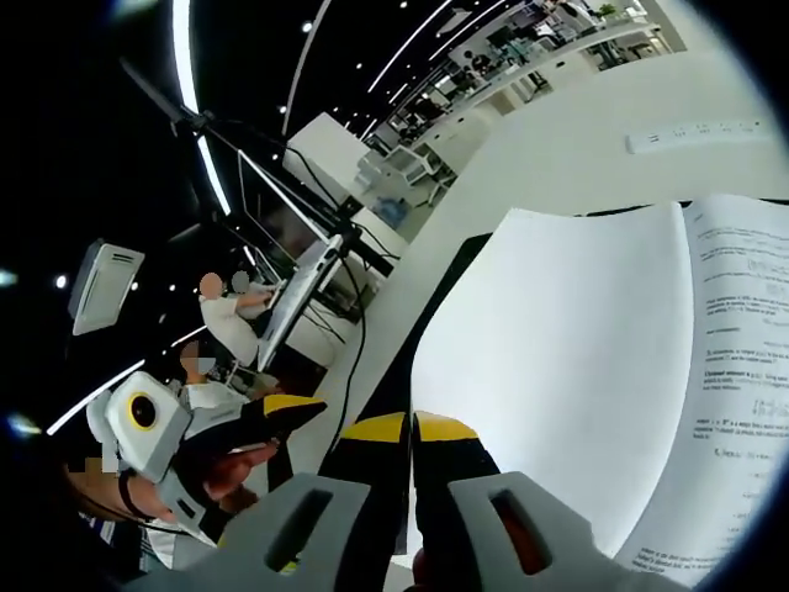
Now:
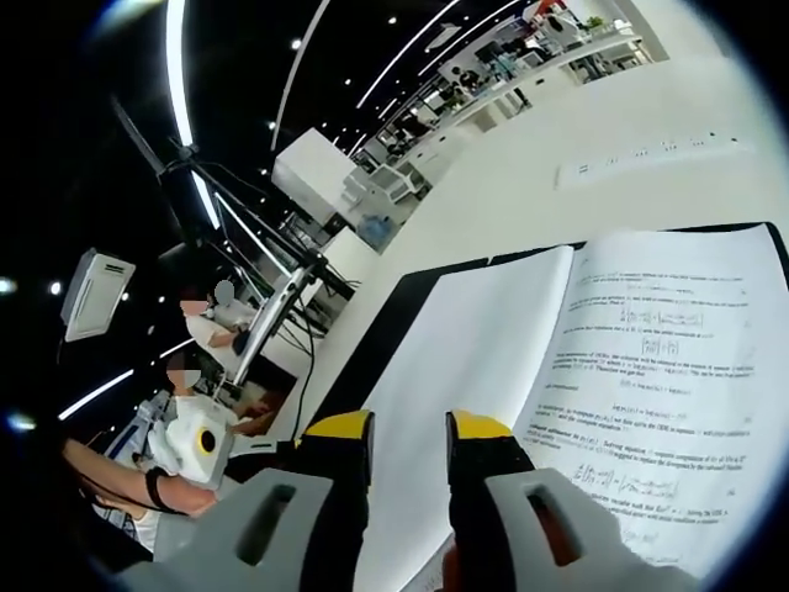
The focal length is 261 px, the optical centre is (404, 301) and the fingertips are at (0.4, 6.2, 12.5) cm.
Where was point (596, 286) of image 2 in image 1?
[722, 238]
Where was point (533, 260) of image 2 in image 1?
[638, 214]
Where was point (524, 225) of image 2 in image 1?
[603, 186]
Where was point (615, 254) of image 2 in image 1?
[727, 211]
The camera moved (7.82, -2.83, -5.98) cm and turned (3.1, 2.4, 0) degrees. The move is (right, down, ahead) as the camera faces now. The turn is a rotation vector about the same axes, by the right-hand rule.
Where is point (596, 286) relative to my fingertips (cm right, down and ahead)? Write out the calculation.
In image 1: (722, 238)
Lens distortion: too large to triangulate
Estimated depth ≈ 13.9 cm
Right of the camera ≈ 12.7 cm
Down from the camera ≈ -1.0 cm
Offset = (right, down, depth) − fingertips = (12.7, -1.0, 13.9) − (0.4, 6.2, 12.5) = (12.3, -7.2, 1.4) cm
If I closed now, would that point be between the fingertips? no
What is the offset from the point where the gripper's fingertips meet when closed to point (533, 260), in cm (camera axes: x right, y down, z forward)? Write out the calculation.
In image 1: (638, 214)
Lens distortion: too large to triangulate
Estimated depth ≈ 21.2 cm
Right of the camera ≈ 11.5 cm
Down from the camera ≈ -3.7 cm
Offset = (right, down, depth) − fingertips = (11.5, -3.7, 21.2) − (0.4, 6.2, 12.5) = (11.1, -9.9, 8.7) cm
If I closed now, would that point be between the fingertips? no
